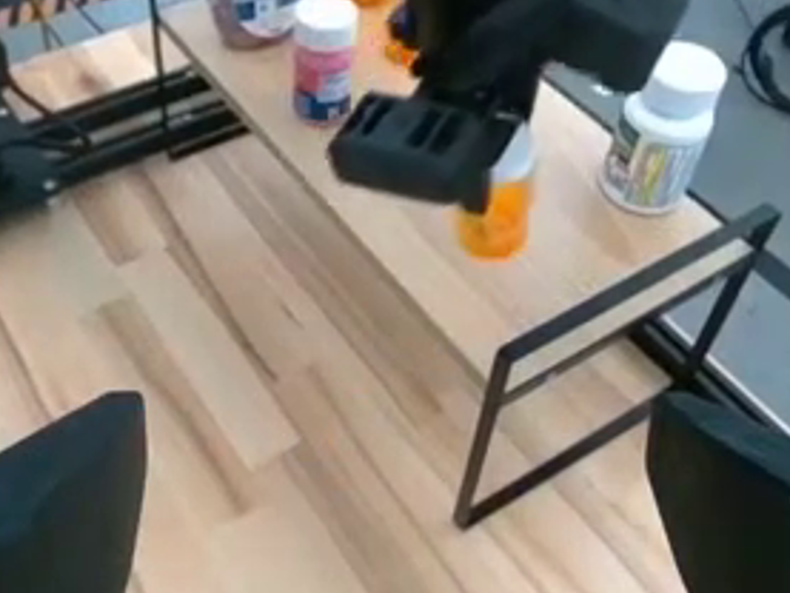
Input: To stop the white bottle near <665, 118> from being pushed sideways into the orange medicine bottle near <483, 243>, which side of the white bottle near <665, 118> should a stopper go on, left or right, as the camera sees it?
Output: left
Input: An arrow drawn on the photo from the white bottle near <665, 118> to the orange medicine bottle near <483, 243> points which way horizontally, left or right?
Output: left
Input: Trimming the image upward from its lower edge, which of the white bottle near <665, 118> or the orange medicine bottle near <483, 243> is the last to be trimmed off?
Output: the white bottle
